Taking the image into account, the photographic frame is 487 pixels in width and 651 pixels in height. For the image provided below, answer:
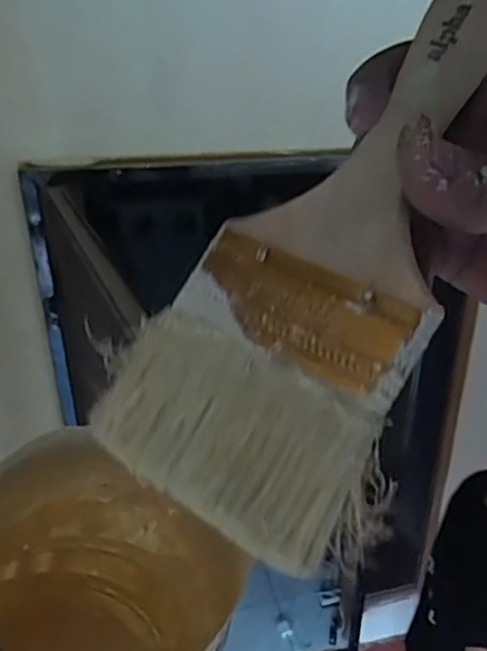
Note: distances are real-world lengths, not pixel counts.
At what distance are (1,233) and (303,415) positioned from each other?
1.626 m

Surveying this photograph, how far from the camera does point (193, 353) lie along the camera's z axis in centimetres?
17.7

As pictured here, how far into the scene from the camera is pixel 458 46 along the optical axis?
185mm

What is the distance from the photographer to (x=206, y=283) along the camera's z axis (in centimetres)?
18.4

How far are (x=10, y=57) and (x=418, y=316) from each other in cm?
139.0

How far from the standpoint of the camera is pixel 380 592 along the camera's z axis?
264.9 centimetres

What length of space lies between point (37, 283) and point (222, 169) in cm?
53.9

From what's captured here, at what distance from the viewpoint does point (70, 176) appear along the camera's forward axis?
1649 mm

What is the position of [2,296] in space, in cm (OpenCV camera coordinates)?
(-58.8, -6.8, 170.3)

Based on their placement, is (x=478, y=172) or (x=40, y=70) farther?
(x=40, y=70)

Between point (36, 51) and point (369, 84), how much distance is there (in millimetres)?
1322

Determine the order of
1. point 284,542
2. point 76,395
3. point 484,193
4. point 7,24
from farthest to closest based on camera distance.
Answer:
1. point 76,395
2. point 7,24
3. point 484,193
4. point 284,542

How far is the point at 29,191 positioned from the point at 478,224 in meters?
1.515

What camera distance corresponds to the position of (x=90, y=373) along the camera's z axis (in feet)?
5.921

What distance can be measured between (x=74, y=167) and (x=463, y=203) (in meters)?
1.558

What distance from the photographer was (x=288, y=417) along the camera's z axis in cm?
16.0

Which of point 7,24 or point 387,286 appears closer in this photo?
point 387,286

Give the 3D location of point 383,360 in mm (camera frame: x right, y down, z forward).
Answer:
(34, 9, 158)

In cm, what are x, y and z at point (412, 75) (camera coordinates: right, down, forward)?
(4.7, -6.9, 18.4)

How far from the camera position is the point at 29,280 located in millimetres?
1718

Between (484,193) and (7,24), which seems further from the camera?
(7,24)

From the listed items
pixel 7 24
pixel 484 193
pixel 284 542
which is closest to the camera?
pixel 284 542

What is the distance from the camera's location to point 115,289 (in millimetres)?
1108
